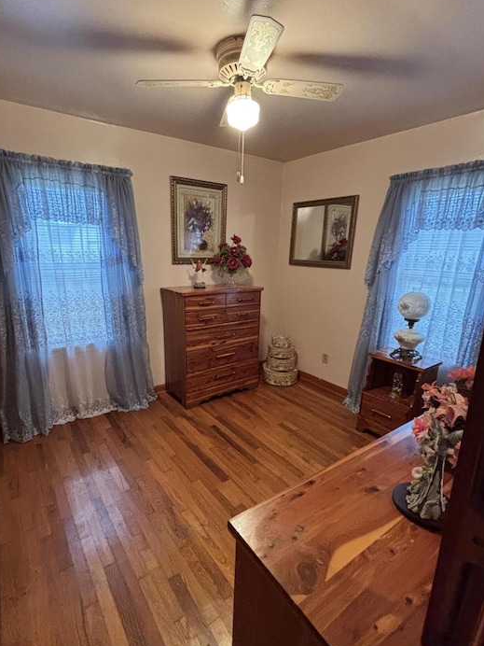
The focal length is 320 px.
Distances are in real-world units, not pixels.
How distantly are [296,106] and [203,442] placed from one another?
2.47m

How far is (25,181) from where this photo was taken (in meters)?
2.23

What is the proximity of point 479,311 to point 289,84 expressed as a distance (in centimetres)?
189

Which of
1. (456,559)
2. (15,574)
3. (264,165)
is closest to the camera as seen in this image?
(456,559)

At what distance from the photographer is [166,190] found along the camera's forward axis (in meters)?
2.95

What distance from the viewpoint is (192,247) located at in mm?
3181

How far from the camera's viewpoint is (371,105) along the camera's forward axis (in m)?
2.18

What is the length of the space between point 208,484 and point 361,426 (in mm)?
1424

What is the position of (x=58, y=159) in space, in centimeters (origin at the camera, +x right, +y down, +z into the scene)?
(-138, -122, 238)

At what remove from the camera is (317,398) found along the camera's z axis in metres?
3.31

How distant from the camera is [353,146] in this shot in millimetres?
3001

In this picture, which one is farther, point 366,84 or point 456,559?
point 366,84

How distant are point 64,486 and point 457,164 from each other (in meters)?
3.44

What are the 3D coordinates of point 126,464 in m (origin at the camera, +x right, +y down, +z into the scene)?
(-0.82, 1.00, 2.15)

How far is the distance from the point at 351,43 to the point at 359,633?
2129 mm

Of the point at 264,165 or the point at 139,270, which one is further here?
the point at 264,165

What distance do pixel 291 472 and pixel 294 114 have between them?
2.49 metres

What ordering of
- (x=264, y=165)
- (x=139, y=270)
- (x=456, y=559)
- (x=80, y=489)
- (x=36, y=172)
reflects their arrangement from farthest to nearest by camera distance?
(x=264, y=165)
(x=139, y=270)
(x=36, y=172)
(x=80, y=489)
(x=456, y=559)

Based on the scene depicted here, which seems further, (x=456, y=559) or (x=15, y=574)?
(x=15, y=574)

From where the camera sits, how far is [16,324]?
223cm

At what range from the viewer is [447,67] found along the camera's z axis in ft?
5.70

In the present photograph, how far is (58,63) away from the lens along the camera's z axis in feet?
5.59

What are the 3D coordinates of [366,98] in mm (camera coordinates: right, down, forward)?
(768, -1381, 2086)
